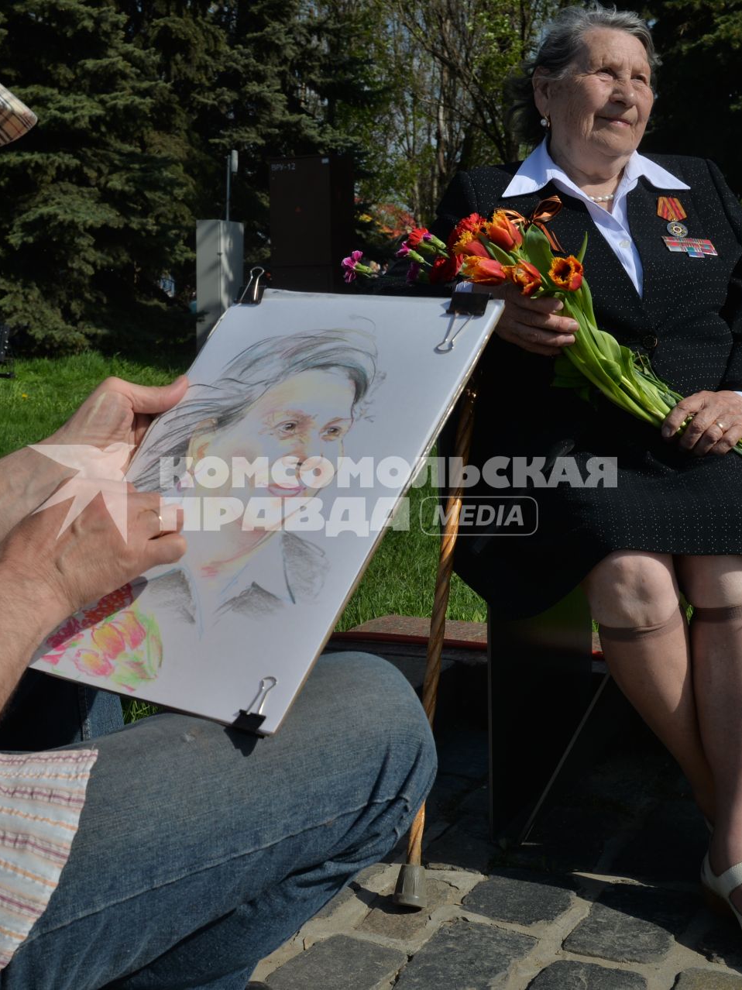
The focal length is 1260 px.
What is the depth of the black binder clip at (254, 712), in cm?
151.5
